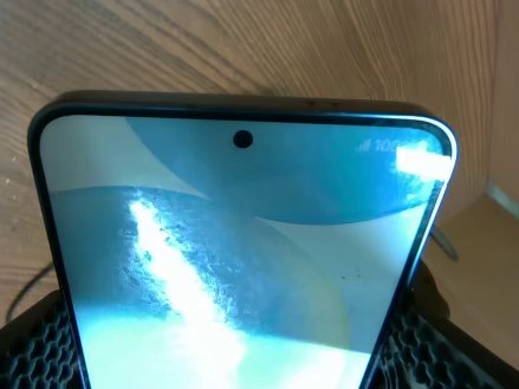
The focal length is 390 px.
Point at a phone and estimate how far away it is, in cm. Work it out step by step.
Pixel: (239, 207)
Edges: (50, 240), (425, 240)
Span in the image = 425 - 50 = 375 px
Real span ~ 7.3 cm
Distance from the camera = focal length * real span / span in the image = 390 * 7.3 / 375 = 7.6 cm
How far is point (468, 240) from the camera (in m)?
0.888
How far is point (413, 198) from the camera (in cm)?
7.0
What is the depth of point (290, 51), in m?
0.339
